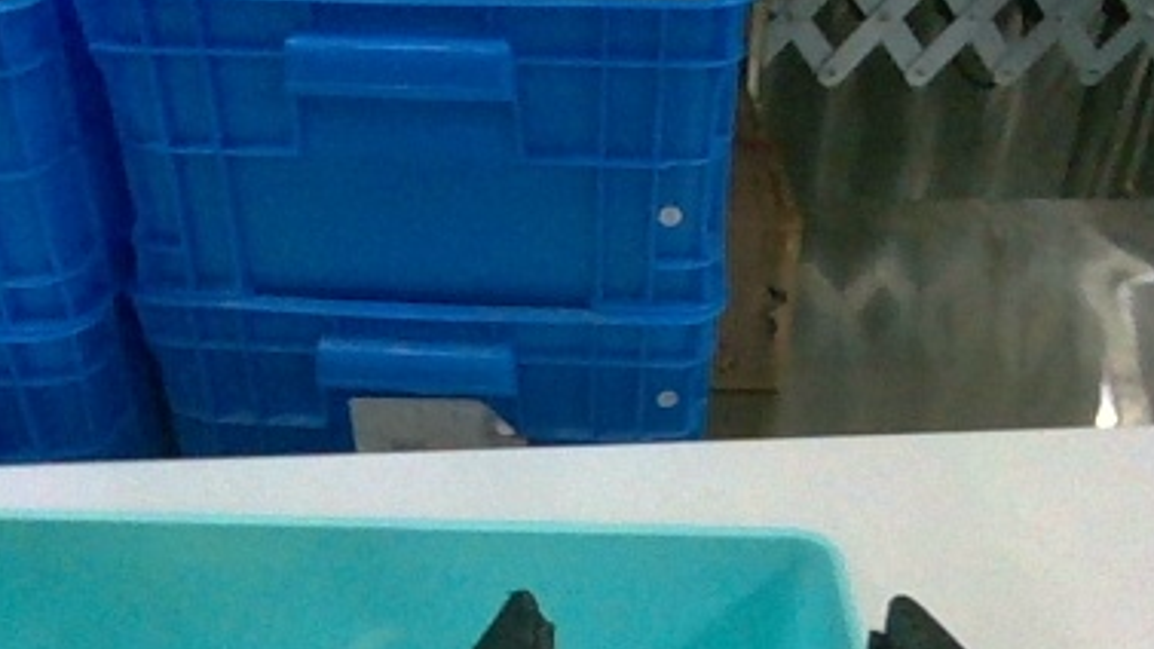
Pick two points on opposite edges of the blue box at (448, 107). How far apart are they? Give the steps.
True size ≈ 29.8 cm
Edge pixels: (120, 137), (736, 81)
Size in the image = √((736 − 120)² + (137 − 81)²) = 619 px
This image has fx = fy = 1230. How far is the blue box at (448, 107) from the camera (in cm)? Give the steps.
Depth = focal length × true size / size in the image = 1230 × 29.8 / 619 = 59.2 cm
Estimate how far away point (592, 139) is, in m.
0.587
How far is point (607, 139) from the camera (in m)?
0.587
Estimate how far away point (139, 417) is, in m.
0.685
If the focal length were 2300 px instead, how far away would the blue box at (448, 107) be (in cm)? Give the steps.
Depth = focal length × true size / size in the image = 2300 × 29.8 / 619 = 110.7 cm
